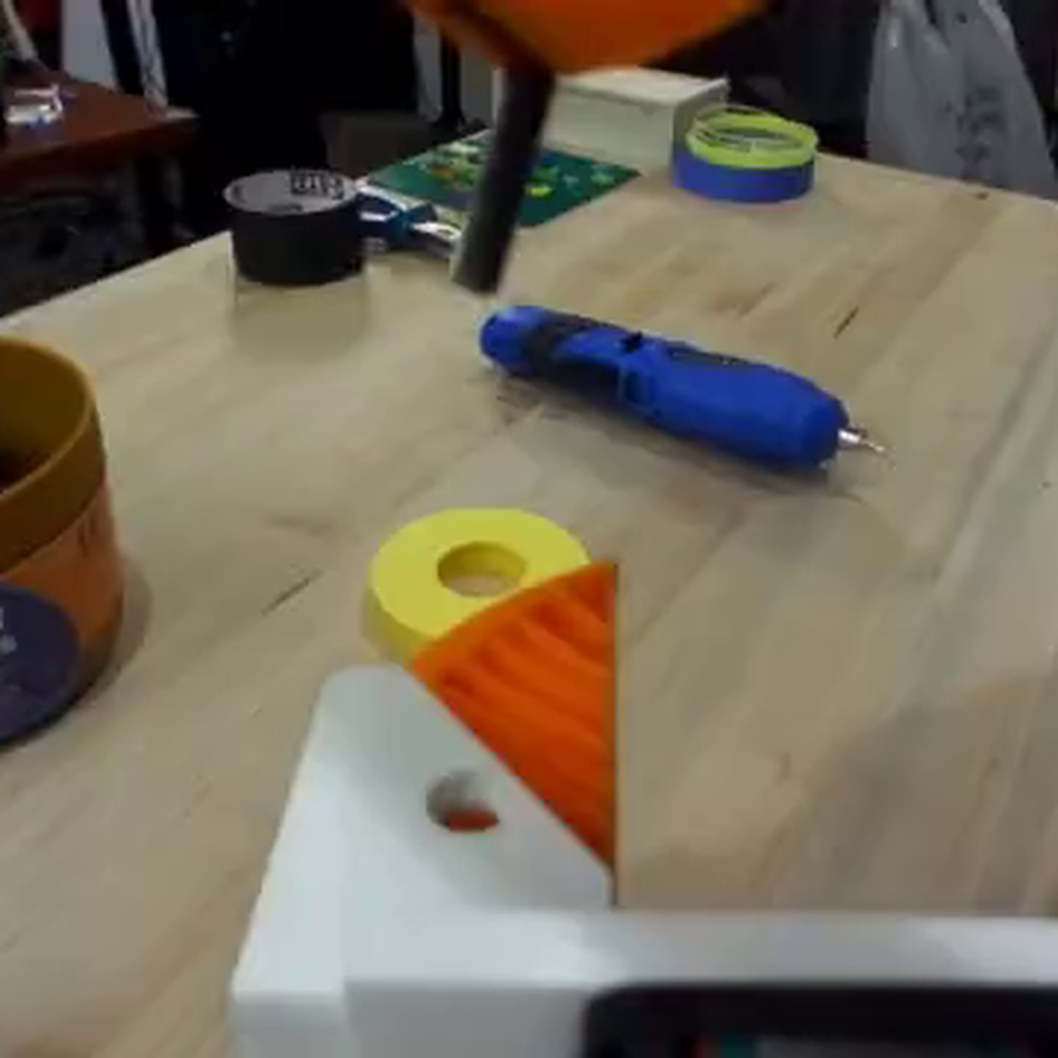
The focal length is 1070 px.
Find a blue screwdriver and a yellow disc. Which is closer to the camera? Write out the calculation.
Blue screwdriver: at (674, 383), depth ≈ 53.4 cm
Yellow disc: at (474, 565), depth ≈ 45.1 cm
Compare the depths: 45.1 < 53.4
Closer: yellow disc
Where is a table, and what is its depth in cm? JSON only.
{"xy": [1056, 383], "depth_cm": 62.5}
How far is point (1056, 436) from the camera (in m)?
0.574
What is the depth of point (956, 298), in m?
0.720
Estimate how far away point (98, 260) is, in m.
2.966
